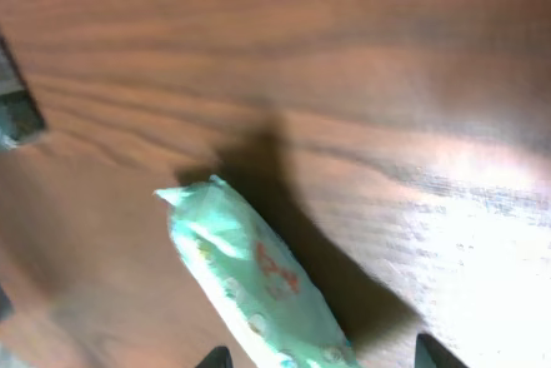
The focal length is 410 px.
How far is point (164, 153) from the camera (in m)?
0.204
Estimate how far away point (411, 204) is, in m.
0.140
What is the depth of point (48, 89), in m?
0.237
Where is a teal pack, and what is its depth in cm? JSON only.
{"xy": [264, 296], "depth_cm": 15.1}
